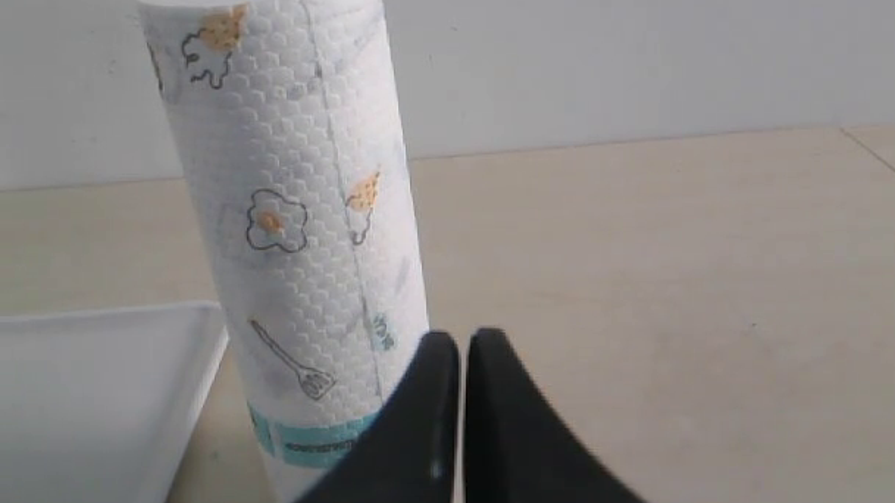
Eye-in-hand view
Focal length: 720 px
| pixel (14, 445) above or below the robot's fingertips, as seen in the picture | below |
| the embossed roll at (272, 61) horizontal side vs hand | left |
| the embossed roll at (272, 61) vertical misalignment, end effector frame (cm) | 3.1 up |
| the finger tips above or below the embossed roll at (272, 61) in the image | below |
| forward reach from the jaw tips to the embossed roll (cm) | 12.1 |
